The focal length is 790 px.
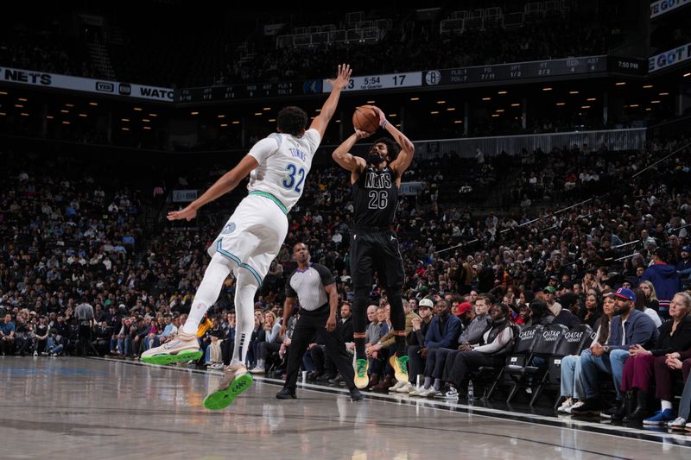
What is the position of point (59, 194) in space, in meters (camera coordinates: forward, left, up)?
(34.31, 12.38, 1.53)

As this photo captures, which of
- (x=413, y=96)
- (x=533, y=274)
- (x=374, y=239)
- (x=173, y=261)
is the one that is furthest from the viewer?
(x=413, y=96)

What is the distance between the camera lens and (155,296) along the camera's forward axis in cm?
2634

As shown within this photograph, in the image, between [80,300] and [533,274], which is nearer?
[533,274]

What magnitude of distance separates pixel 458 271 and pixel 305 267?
793 cm

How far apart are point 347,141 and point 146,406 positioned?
10.7 ft

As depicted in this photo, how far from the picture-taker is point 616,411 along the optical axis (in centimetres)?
846

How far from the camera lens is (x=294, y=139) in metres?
6.73

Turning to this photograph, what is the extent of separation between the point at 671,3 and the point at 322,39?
16.6 meters

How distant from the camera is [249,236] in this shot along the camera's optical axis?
20.5 ft

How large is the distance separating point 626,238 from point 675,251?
3346 mm

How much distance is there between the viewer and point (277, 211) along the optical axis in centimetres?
640

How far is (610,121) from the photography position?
34688mm

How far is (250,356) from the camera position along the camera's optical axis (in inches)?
625

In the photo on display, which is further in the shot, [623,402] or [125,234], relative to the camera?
[125,234]

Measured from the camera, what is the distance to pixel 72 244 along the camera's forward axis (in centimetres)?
3103

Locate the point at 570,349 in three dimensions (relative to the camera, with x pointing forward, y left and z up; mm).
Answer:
(9531, -2703, -1432)

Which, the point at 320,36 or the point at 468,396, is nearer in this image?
the point at 468,396

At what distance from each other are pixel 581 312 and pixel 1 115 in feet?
116

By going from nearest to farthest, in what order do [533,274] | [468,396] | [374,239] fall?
[374,239] → [468,396] → [533,274]

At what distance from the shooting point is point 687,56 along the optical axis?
93.9 feet

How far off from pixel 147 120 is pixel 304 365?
3053cm

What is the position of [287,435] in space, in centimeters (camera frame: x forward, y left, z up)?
(591, 43, -153)
